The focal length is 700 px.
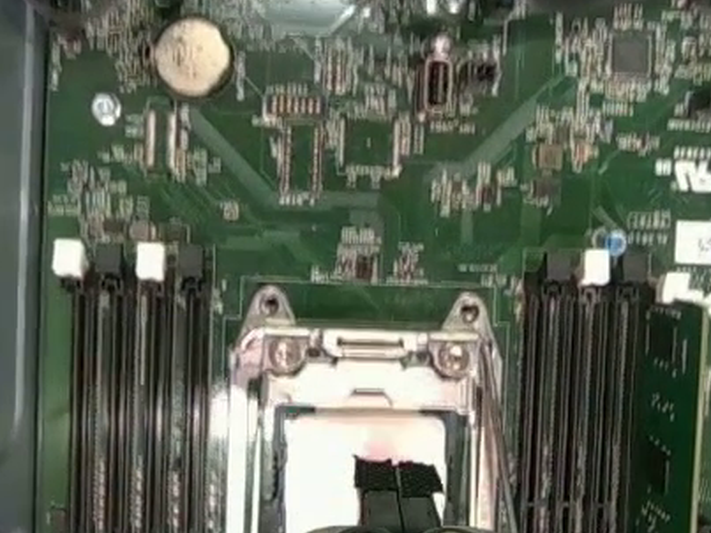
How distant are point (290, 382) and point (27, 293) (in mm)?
74

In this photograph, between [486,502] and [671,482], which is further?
[486,502]

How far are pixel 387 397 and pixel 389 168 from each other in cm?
6.3

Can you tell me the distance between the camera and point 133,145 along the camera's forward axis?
0.626ft

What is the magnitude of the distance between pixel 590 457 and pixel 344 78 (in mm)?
129

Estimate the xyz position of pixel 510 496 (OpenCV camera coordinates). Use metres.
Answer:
(0.045, 0.066, 0.204)

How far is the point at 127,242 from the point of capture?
0.632ft

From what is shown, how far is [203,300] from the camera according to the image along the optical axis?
193 mm

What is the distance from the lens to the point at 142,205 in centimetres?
19.2

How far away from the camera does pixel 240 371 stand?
196 mm

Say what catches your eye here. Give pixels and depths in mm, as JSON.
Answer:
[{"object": "cpu", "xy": [330, 470], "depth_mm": 193}]

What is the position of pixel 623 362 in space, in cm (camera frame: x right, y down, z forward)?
(7.6, 2.7, 20.1)

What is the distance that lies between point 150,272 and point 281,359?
0.139 ft

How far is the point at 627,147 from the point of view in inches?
7.85

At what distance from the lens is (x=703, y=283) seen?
204 millimetres

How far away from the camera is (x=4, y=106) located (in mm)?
169
